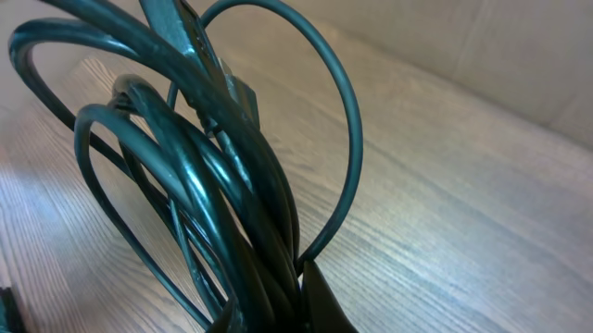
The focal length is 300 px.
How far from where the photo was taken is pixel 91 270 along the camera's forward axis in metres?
0.484

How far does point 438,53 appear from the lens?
46.3 centimetres

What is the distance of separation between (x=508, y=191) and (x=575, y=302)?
0.447ft

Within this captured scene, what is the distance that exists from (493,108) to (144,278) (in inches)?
23.28

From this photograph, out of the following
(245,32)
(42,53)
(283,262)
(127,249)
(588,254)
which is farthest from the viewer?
(42,53)

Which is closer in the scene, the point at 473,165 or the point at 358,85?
the point at 473,165

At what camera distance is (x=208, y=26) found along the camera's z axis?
26.98 inches

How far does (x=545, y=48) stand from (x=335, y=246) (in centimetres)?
34.9

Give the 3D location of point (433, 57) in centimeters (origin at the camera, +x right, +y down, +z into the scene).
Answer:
(22.2, -17.1, 47.6)

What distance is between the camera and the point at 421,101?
1.585ft

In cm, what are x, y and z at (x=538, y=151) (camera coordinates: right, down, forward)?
(33.7, -1.9, 40.9)

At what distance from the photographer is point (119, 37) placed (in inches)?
2.75

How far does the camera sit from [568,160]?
39.6 centimetres

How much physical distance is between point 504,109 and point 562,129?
7.3 centimetres

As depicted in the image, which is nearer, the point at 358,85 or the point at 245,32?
the point at 358,85

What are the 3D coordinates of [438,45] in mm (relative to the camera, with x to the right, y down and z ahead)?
(220, -181, 453)

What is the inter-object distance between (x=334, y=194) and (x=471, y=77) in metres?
0.273

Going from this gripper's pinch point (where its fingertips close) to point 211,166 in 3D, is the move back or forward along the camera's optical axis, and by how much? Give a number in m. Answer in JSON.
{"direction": "back", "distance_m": 0.019}

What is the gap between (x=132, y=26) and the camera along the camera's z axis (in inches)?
2.71

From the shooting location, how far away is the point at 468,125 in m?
0.448

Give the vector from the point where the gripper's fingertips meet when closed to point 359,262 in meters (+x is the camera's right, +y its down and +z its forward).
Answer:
(0.087, 0.095, 0.306)

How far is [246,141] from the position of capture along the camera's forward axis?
0.081 m

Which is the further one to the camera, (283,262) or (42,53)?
(42,53)

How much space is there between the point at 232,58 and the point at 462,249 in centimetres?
53.4

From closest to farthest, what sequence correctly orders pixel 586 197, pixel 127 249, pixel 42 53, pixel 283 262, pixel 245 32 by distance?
pixel 283 262
pixel 586 197
pixel 127 249
pixel 245 32
pixel 42 53

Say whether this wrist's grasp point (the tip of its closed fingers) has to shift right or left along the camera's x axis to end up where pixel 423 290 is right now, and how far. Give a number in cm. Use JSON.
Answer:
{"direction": "right", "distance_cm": 16.1}

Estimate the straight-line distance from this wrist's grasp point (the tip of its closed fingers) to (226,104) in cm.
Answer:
5.6
